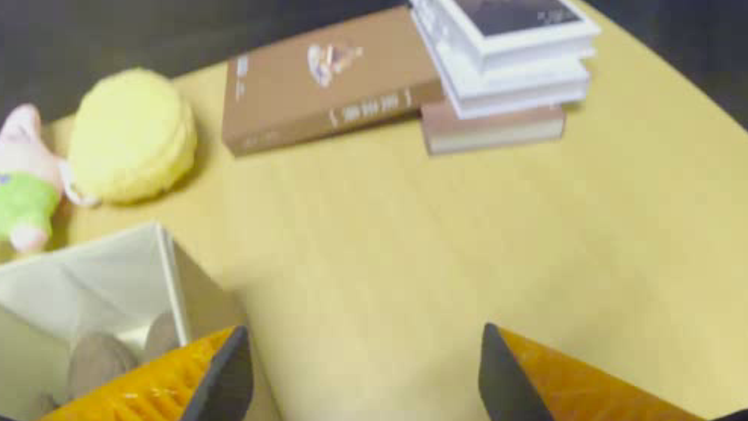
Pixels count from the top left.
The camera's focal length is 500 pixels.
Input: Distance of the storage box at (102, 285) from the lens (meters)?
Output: Close to 0.337 m.
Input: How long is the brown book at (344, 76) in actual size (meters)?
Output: Approximately 0.261 m.
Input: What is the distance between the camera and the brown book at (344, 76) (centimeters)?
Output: About 58.5 cm from the camera.
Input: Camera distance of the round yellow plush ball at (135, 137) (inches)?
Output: Depth: 19.3 in.
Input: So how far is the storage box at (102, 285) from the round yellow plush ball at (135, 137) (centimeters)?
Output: About 21.2 cm apart.
